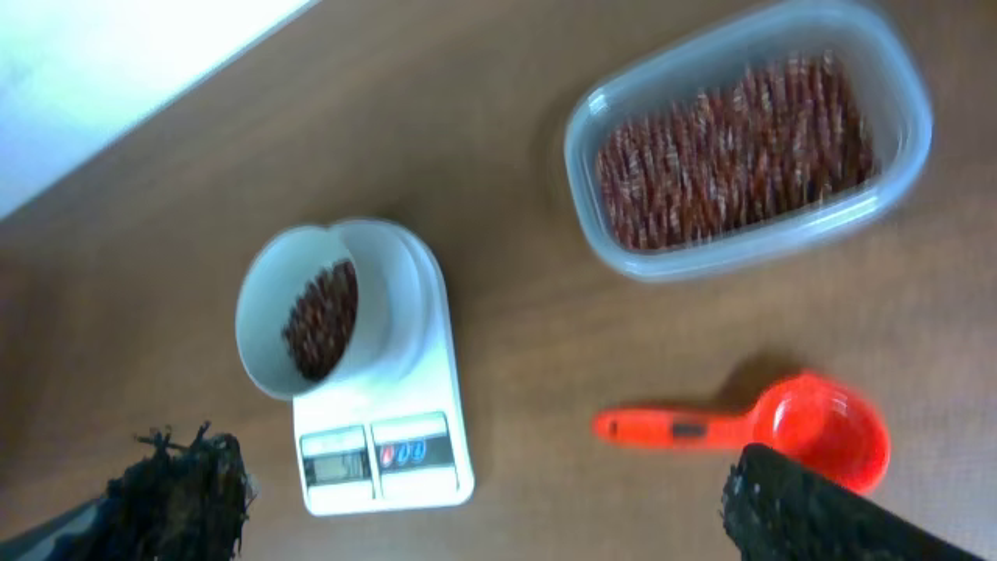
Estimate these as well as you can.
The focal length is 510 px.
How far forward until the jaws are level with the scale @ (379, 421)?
227 mm
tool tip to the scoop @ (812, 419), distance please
247 mm
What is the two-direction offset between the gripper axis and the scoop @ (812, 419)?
right: 169 mm and down: 109 mm
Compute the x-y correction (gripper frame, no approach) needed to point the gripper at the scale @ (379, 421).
left: 87 mm and down: 182 mm
